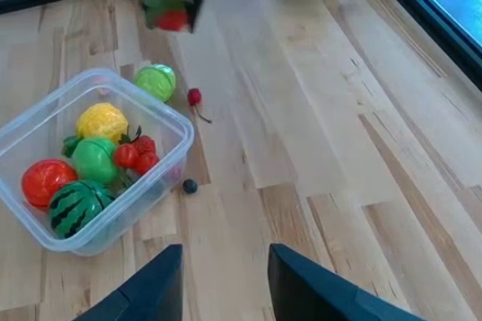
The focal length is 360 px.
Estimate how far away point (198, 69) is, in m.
0.49
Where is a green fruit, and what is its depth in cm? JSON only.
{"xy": [153, 80], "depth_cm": 44.8}
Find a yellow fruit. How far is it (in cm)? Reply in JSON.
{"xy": [103, 122], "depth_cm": 39.6}
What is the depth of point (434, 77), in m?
0.43
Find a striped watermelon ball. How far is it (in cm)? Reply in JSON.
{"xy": [83, 197], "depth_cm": 32.7}
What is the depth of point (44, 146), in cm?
43.9
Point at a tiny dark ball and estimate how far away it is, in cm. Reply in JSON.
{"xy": [191, 186], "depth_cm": 37.9}
